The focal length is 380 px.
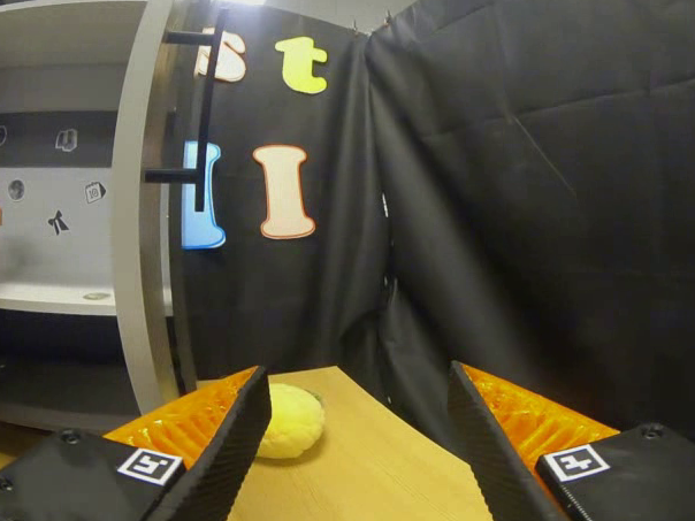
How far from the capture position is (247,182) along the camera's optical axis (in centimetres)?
87.0

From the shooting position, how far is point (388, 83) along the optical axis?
1038 millimetres

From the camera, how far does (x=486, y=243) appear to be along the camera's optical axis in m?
0.81

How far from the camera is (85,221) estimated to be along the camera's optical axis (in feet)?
1.86

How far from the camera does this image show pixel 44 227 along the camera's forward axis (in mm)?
508

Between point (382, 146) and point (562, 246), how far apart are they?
653mm

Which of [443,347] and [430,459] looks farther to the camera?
[443,347]

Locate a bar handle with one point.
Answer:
(207,112)

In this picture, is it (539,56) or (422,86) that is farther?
(422,86)

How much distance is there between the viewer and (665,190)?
0.44 metres

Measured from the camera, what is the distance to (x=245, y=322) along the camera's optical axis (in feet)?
2.96

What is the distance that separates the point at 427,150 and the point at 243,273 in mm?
601

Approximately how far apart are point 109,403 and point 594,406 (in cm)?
91.2

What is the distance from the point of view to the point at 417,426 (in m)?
0.94

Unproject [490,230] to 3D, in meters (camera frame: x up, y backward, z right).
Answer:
(0.071, -0.786, 0.324)

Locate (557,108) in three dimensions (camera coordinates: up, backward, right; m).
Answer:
(0.331, -0.588, 0.422)

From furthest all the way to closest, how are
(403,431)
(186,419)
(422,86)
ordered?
(422,86), (403,431), (186,419)

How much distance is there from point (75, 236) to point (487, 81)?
969mm
